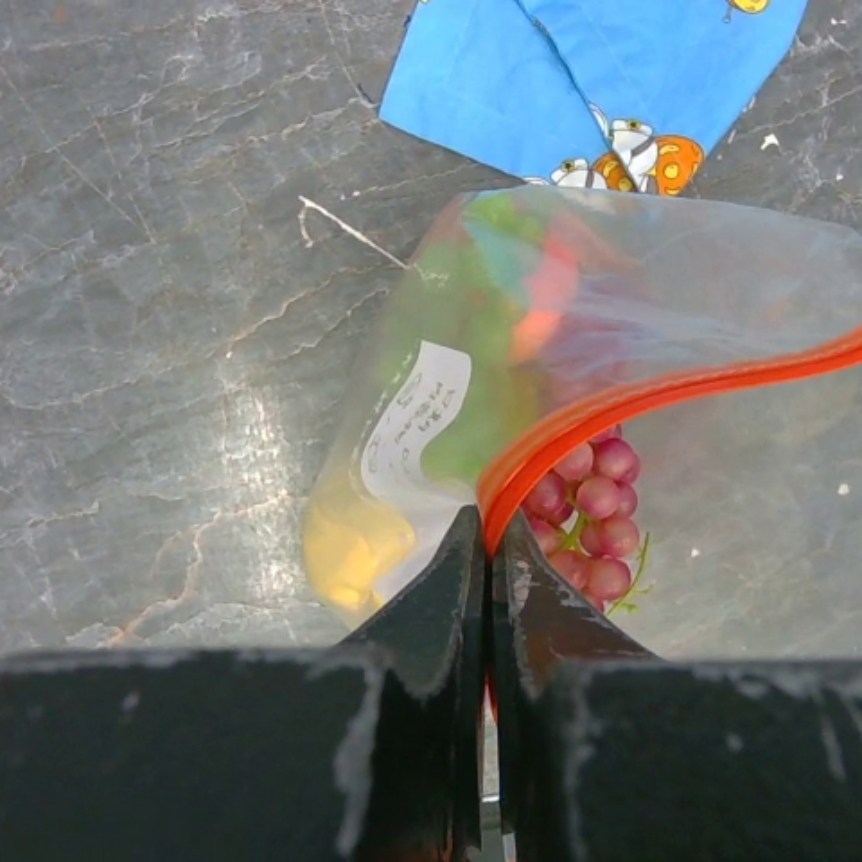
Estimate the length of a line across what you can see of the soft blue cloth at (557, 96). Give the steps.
Actual span ~ 18.9 cm
Edge pixels: (385, 96), (751, 96)
Span in the image = 751 - 385 = 366 px
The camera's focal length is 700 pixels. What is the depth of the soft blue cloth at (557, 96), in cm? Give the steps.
Distance = focal length * actual span / span in the image = 700 * 18.9 / 366 = 36.1 cm
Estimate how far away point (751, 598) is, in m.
0.41
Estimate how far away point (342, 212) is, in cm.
35.4
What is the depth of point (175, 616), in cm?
35.8
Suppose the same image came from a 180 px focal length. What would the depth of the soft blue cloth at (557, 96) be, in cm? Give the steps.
Distance = focal length * actual span / span in the image = 180 * 18.9 / 366 = 9.3 cm
